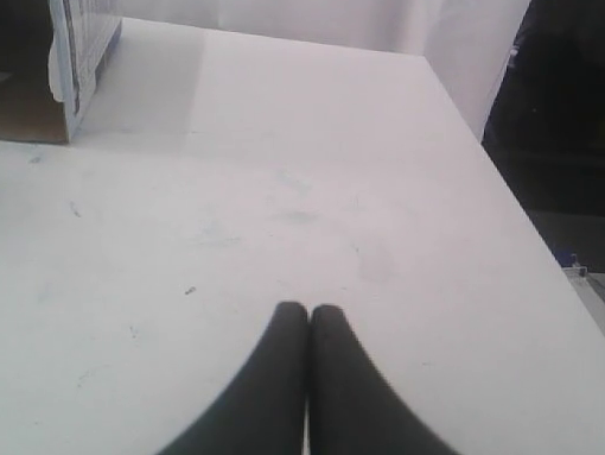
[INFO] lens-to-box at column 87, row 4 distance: 19.2 inches.
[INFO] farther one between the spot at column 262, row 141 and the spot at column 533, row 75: The spot at column 533, row 75.
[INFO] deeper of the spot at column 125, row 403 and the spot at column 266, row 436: The spot at column 125, row 403.
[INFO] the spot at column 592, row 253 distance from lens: 73.1 inches.
